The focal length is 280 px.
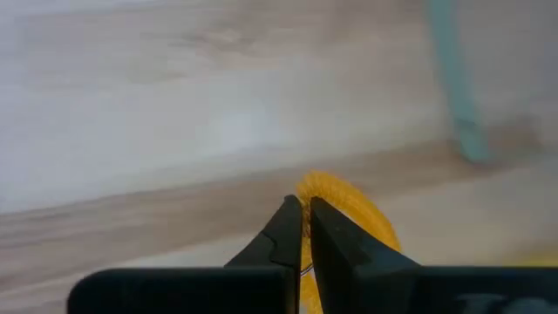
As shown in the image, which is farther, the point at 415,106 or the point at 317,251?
the point at 415,106

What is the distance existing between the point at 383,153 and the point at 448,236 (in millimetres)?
65

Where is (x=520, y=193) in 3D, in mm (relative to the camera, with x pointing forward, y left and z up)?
(180, -154, -22)

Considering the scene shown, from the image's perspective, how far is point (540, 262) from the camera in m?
0.177

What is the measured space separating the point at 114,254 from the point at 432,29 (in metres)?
0.230

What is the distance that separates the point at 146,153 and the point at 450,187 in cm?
18.0

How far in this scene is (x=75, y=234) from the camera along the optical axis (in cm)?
14.6

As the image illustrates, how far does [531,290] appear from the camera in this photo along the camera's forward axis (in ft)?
0.118

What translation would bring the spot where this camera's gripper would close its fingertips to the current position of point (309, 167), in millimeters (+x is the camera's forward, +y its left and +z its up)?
(53, -6, 14)

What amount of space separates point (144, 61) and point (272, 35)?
74mm

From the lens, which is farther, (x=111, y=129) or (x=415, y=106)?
(x=415, y=106)

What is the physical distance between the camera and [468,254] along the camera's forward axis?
172 mm

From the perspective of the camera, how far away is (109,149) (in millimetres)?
150

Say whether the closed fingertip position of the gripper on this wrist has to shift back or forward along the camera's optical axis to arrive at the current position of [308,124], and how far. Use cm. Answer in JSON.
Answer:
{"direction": "forward", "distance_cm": 5.5}

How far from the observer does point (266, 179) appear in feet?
0.524

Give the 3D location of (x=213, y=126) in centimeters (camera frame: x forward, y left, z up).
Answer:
(15.8, 3.8, 1.8)

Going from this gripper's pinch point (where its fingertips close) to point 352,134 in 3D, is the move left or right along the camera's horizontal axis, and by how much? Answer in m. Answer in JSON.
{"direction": "right", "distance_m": 0.032}

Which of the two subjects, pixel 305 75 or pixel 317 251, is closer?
pixel 317 251

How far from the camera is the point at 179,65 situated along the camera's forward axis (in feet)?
0.517

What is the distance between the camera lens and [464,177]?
175mm

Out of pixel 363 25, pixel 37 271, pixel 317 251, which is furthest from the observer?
pixel 363 25

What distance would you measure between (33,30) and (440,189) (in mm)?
247

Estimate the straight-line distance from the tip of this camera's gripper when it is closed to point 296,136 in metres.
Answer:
0.063

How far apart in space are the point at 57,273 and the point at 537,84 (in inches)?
12.15

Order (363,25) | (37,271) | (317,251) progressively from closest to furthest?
(317,251), (37,271), (363,25)

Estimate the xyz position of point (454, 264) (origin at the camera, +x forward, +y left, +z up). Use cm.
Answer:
(17.0, -10.6, -6.4)

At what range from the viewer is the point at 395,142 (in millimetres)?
171
